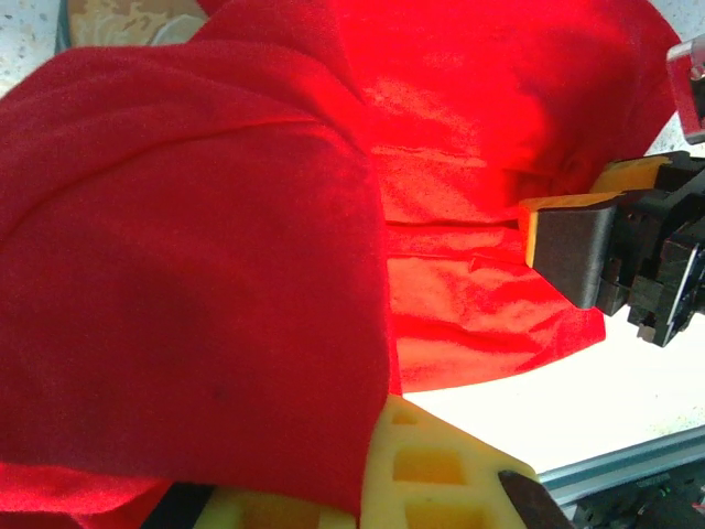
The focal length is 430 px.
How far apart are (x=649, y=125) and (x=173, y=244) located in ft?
0.973

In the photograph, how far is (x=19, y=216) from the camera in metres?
0.067

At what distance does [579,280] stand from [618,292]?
0.70 inches

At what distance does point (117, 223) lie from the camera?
0.226 feet

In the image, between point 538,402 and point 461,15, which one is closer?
point 461,15

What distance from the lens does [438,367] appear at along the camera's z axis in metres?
0.286

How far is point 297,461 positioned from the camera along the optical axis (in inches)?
2.37

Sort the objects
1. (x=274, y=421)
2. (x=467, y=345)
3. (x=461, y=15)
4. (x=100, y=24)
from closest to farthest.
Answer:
(x=274, y=421), (x=100, y=24), (x=461, y=15), (x=467, y=345)

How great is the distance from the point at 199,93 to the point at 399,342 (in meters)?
0.204

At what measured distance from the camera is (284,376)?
0.214 feet

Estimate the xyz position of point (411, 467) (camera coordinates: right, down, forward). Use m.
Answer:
(0.010, 0.033, 0.070)

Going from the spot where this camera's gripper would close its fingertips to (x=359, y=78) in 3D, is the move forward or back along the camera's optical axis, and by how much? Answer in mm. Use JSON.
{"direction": "forward", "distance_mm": 108}

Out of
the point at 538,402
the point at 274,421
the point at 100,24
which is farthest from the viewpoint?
the point at 538,402

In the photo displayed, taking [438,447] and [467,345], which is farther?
[467,345]

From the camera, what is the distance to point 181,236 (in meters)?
0.070

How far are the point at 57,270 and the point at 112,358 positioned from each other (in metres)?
0.016

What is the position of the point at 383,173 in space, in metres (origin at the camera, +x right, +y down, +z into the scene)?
(0.017, -0.048, 0.226)

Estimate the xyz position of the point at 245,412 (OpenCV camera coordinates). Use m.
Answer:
(-0.015, 0.021, 0.061)

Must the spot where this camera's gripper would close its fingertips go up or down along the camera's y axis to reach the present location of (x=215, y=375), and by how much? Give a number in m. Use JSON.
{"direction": "up", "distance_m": 0.018}

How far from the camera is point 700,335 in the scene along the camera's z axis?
39.3 cm

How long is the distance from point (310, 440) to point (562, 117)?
0.801ft

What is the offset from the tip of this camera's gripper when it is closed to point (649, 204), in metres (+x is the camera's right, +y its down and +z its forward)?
(0.127, -0.060, 0.090)

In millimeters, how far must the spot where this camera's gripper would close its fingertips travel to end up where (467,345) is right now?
205

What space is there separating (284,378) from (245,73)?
0.071m

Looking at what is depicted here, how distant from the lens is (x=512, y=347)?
299 millimetres

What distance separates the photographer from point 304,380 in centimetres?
6.6
